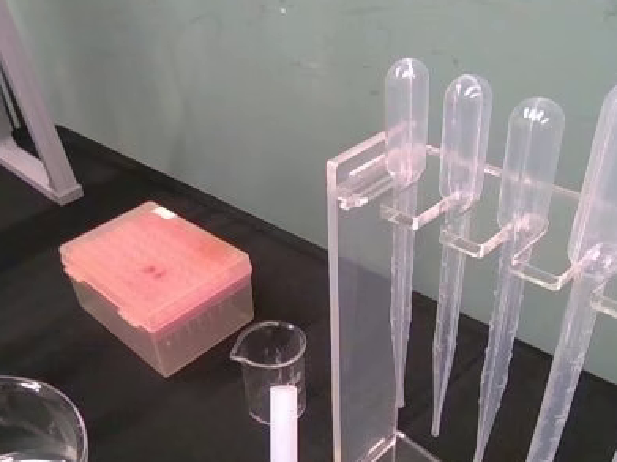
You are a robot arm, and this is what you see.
Quick one: depth of the point at (125, 432) in cm? Answer in JSON.
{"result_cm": 35.2}
What distance is the point at (109, 360) from the camera at in cm? Answer in JSON.
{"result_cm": 40.3}
Can you measure the point at (125, 432) to the point at (297, 281) in cm? Answer in JSON.
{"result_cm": 17.4}
So how far is the point at (177, 435) from the point at (286, 32) in cm? Answer in JSON.
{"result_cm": 58.7}
How far does the camera sit from the point at (177, 435) in cm? Answer in JSON.
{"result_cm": 35.0}
camera to the point at (286, 32) distance pls
In cm, please. Answer in JSON.
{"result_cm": 80.2}
